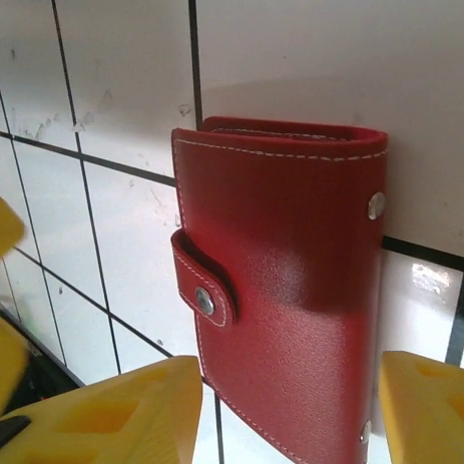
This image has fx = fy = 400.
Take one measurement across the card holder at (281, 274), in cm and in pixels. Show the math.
Physical size ~ 10.9 cm
Edge pixels: (268, 442), (280, 122)
Size in pixels = sqrt((280 - 268)**2 + (442 - 122)**2) = 320 px
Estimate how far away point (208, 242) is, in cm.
12.7
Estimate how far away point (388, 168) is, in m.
0.104
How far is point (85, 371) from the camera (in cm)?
31.6
